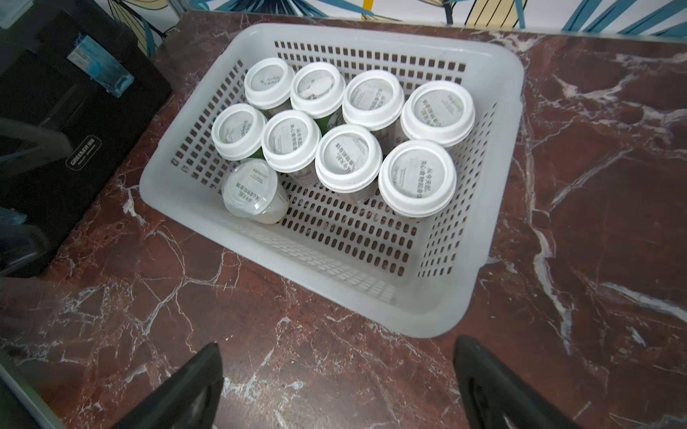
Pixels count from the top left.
If the ratio of the length of the white lid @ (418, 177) to the length of the basket @ (397, 269) were reported as less than 1, would that be an error?
(1) no
(2) yes

(1) no

If someone subtracted the length of the white lid from the length of the basket @ (397, 269) and got a positive number, did they make an error?
(1) no
(2) yes

(1) no

